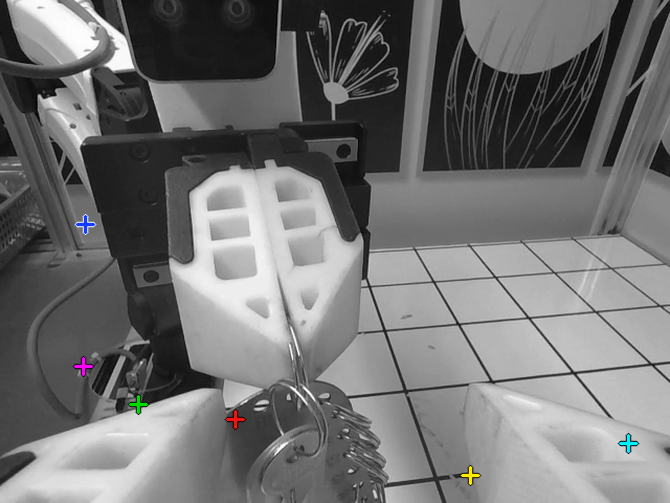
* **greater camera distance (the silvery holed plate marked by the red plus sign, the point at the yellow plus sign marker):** point at the yellow plus sign marker
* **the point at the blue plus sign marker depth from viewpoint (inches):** 27.7
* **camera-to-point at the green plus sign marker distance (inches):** 16.6
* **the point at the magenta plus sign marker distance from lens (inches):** 18.8
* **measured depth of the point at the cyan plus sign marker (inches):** 2.5
